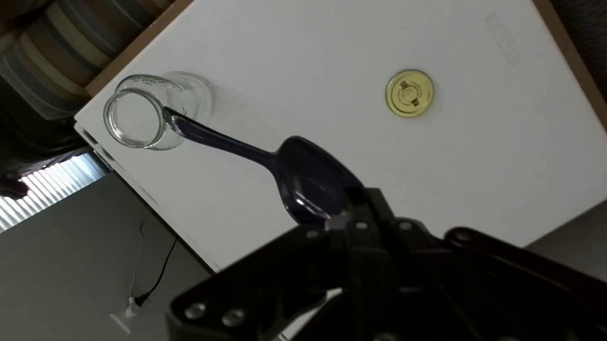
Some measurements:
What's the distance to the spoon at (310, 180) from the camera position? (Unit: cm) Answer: 18.0 cm.
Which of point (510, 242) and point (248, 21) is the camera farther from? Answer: Point (510, 242).
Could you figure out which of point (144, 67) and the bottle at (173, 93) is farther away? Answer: Point (144, 67).
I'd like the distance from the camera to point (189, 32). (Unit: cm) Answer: 48.7 cm.
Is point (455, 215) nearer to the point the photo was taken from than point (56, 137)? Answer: Yes.
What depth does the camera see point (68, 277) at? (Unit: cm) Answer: 82.4 cm.
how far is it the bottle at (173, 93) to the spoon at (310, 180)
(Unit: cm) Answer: 28.0 cm.
